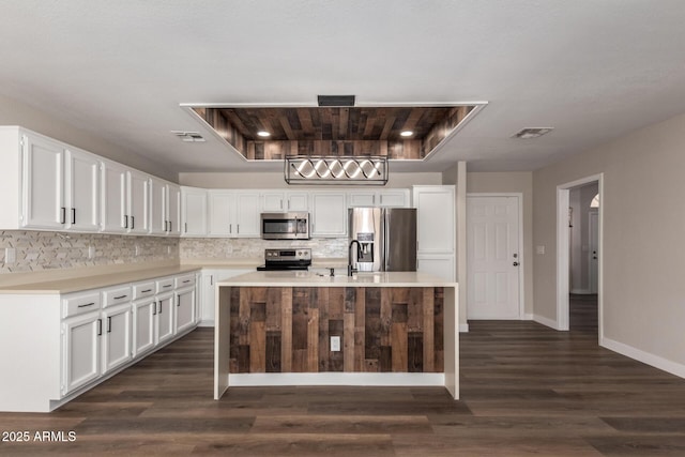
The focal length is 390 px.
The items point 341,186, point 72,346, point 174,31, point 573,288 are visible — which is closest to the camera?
point 174,31

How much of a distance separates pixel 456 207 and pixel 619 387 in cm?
290

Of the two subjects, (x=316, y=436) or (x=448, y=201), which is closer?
(x=316, y=436)

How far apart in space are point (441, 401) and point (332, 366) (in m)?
0.94

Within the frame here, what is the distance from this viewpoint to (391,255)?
5.43 metres

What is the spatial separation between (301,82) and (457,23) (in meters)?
1.17

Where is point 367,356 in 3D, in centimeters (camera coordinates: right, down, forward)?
(22, 111, 338)

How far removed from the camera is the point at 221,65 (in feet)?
8.20

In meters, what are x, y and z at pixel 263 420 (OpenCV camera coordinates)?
(-0.54, 1.31, 2.70)

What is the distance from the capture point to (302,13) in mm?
1922

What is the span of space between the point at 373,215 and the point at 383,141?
3.45 feet

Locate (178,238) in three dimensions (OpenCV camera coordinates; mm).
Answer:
(-2607, 153, 6230)

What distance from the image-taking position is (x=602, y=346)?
4.62 meters

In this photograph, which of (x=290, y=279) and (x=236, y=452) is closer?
(x=236, y=452)

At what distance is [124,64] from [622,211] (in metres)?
4.91

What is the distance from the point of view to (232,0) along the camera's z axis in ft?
5.98

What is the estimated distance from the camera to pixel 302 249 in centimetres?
615

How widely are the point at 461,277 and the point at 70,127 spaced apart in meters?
4.91

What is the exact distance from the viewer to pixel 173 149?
4691 millimetres

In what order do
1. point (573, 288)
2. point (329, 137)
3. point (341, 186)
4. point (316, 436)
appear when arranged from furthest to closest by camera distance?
point (573, 288) → point (341, 186) → point (329, 137) → point (316, 436)

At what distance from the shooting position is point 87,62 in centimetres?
245

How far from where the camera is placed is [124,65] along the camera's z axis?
8.19ft

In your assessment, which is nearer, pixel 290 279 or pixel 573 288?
pixel 290 279
